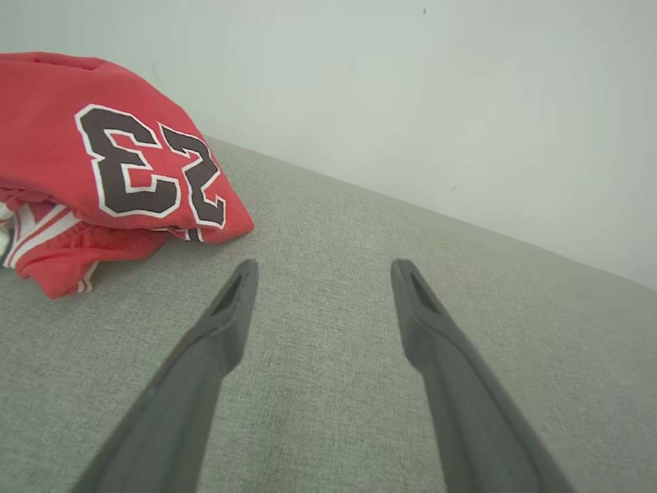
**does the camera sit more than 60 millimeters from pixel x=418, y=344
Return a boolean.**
True

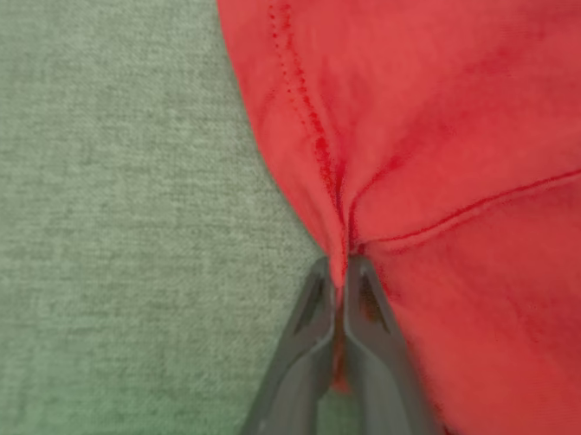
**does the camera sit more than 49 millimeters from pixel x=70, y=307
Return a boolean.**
True

